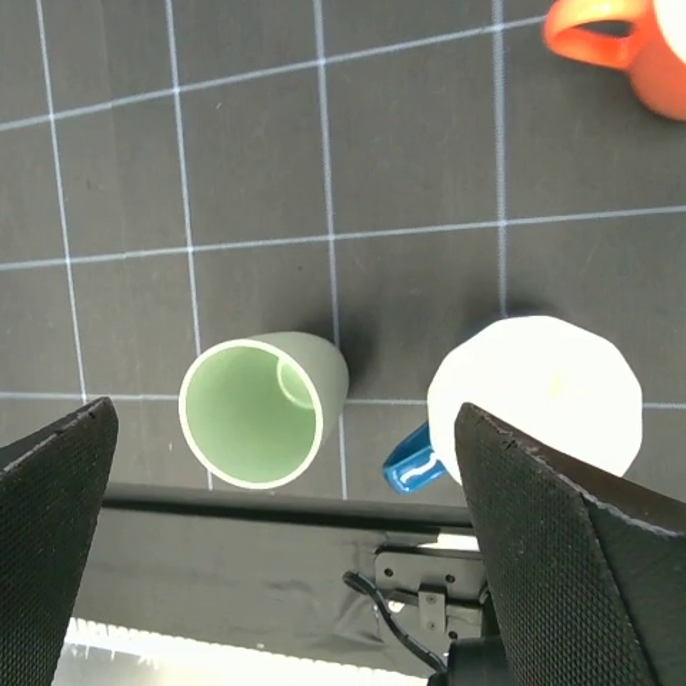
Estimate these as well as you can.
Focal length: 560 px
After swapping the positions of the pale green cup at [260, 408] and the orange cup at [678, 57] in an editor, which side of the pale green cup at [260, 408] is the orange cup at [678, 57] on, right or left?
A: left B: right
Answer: A
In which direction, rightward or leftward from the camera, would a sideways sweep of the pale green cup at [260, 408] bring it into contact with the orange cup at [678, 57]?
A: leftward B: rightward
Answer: B
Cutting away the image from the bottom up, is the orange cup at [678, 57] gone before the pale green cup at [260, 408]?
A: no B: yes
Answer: A
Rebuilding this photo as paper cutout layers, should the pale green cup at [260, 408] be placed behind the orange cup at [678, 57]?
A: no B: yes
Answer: B
